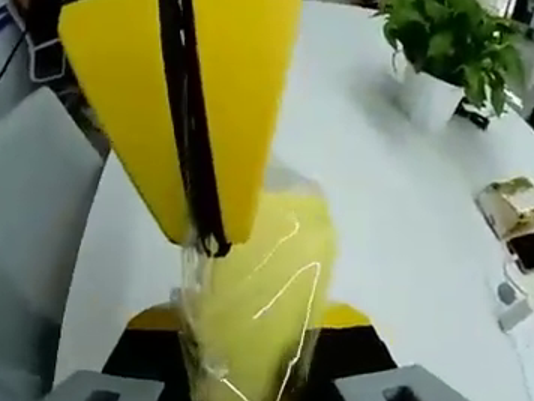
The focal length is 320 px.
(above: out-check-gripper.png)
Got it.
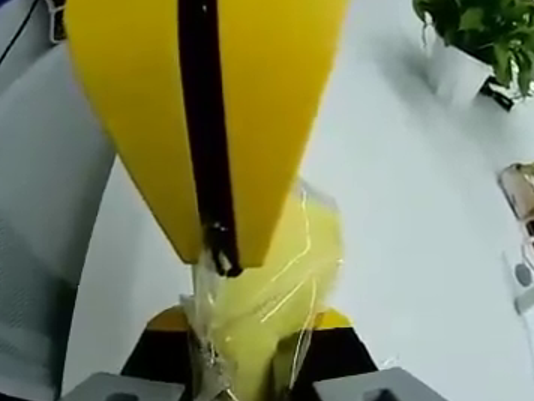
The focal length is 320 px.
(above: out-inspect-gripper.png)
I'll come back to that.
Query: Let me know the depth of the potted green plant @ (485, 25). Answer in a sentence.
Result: The distance between the lens and the potted green plant @ (485, 25) is 41.6 cm.
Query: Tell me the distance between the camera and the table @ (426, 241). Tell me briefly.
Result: From the lens, the table @ (426, 241) is about 38.8 cm away.
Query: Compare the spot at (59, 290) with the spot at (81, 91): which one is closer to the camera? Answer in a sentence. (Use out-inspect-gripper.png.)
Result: Comparing the spot at (59, 290) and the spot at (81, 91), the smaller distance from the camera belongs to the spot at (59, 290).
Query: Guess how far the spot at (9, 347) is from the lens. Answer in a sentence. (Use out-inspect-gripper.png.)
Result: The spot at (9, 347) lies at roughly 20.0 cm from the camera.
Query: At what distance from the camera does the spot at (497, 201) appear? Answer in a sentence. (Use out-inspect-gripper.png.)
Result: The estimated depth of the spot at (497, 201) from the camera is 44.2 cm.
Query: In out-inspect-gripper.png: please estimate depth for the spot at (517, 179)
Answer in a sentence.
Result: The range from the camera to the spot at (517, 179) is 42.6 cm.
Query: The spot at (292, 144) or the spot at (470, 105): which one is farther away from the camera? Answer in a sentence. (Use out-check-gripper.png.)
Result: Ranking the spot at (292, 144) and the spot at (470, 105) by depth, the farther comes out as the spot at (470, 105).
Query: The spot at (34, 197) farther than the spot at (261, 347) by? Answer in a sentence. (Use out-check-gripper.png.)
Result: The offset in depth of the spot at (34, 197) relative to the spot at (261, 347) is 25.9 cm.
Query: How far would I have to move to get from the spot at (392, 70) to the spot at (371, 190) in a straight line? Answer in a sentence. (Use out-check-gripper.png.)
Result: The Euclidean distance from the spot at (392, 70) to the spot at (371, 190) measures 59.1 cm.
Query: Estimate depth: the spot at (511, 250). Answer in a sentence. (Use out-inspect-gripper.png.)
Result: Seen from the camera, the spot at (511, 250) lies at a depth of 38.6 cm.
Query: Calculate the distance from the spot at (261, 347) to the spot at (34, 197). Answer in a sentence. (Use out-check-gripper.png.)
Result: From the spot at (261, 347) to the spot at (34, 197) it is 40.0 cm.
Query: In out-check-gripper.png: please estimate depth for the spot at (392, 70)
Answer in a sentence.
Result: Seen from the camera, the spot at (392, 70) lies at a depth of 88.3 cm.
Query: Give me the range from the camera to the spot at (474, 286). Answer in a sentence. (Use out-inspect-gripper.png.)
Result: By my estimate, the spot at (474, 286) is 35.0 cm from the camera.
